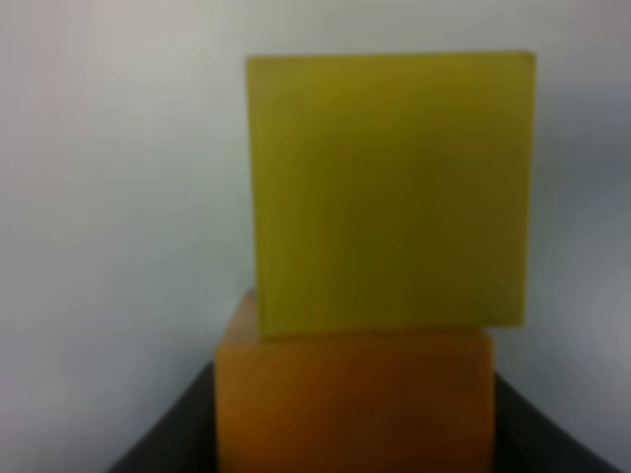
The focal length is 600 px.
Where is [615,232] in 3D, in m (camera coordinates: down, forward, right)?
(-0.001, 0.128, 0.063)

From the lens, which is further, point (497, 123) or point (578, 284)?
point (578, 284)

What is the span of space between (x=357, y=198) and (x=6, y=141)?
0.238ft

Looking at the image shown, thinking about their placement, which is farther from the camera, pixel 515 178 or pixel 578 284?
pixel 578 284

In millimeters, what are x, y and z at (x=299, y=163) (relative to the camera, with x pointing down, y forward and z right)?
(-10, 81, -2)

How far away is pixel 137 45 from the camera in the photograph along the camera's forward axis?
113 millimetres

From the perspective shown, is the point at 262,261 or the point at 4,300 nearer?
the point at 262,261

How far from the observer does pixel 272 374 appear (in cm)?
9.1

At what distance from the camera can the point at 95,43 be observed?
11.2cm

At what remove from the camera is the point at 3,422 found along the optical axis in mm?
123

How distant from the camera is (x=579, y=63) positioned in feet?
0.40

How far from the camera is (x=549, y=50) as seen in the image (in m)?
0.12

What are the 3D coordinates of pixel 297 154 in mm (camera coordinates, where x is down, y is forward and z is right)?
(-11, 80, -3)

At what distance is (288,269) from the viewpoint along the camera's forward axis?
3.32 inches

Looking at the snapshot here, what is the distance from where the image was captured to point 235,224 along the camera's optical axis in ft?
0.40

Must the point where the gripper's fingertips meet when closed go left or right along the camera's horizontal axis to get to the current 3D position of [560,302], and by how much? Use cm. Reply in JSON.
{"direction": "right", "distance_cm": 5.0}

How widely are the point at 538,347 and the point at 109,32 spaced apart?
10.8 centimetres

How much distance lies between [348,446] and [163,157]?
64 millimetres

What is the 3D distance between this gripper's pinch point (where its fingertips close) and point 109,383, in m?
0.04

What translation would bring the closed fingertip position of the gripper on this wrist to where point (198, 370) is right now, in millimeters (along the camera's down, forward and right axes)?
(-2, 6, -27)

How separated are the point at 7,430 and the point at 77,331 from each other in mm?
26

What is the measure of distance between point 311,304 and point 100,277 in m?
0.05

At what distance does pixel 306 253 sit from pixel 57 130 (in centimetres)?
6.1

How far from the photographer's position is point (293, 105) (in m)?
0.08
